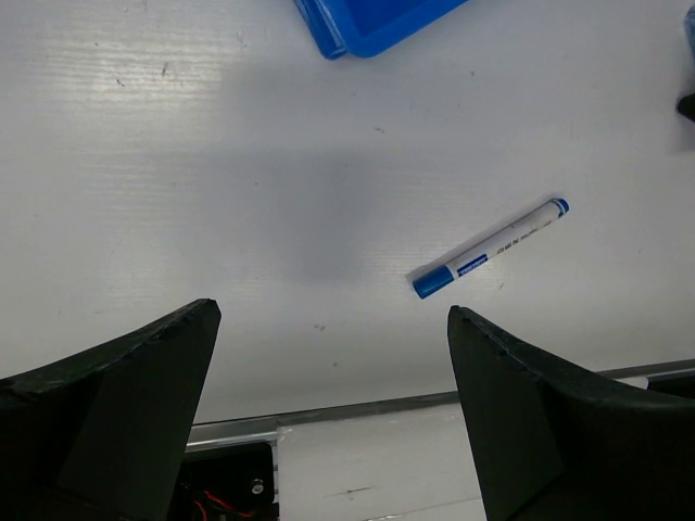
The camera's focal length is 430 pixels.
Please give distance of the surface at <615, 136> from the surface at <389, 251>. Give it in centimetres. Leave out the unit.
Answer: 21.1
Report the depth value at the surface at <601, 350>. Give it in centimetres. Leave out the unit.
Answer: 44.0
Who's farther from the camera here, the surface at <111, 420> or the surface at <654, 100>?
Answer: surface at <654, 100>
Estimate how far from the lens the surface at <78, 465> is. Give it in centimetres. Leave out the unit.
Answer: 7.5
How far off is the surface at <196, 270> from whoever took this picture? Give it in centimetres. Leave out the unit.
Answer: 30.8
